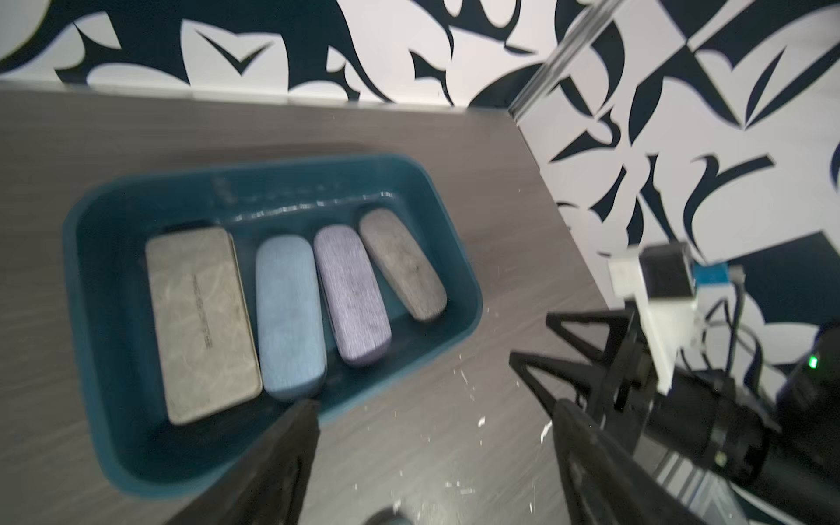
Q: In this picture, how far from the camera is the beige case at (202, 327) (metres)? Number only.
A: 0.254
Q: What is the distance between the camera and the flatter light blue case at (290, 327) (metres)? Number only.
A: 0.285
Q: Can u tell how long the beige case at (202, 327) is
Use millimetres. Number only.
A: 156
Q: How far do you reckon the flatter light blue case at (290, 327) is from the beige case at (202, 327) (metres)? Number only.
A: 0.069
